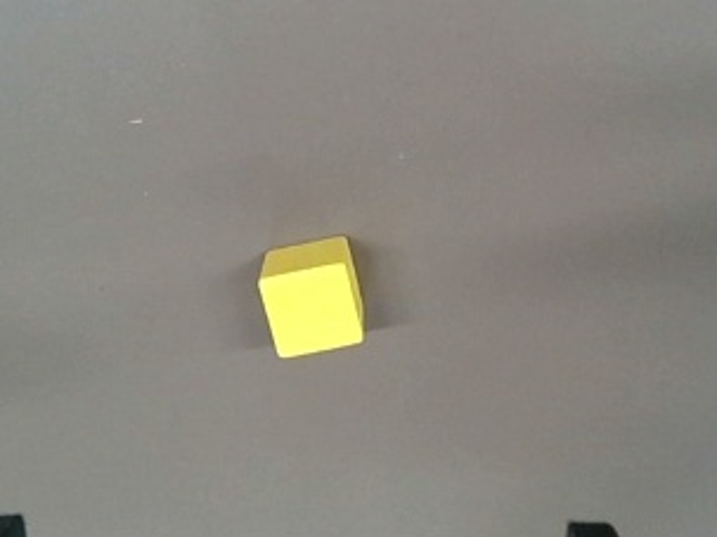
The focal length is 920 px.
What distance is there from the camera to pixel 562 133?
526 mm

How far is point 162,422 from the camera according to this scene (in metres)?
0.595

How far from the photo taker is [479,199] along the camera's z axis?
54.0cm

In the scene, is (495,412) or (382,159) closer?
(382,159)

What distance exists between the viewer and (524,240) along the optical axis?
54.9 cm

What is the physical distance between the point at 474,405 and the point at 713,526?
0.615 ft

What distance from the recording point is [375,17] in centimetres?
50.4

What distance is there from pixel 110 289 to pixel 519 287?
0.819ft

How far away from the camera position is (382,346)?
0.575m

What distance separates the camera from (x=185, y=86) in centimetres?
51.8

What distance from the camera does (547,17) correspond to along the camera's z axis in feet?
1.651

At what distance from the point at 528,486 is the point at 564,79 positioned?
0.268 m

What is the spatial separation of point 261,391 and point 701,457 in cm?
28.9

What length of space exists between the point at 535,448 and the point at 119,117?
333mm

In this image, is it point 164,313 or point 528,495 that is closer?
point 164,313

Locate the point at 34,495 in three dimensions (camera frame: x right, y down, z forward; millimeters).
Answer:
(-214, 150, 615)

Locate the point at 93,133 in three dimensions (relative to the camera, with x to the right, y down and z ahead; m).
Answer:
(-0.154, -0.079, 0.528)

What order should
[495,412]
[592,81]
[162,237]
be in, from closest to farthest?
[592,81] → [162,237] → [495,412]

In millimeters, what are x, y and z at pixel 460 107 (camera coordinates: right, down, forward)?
(58, -93, 521)

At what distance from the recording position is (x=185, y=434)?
0.598 metres

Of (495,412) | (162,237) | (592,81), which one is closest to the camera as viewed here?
(592,81)

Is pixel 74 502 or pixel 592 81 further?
pixel 74 502

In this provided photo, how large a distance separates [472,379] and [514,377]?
0.027 meters
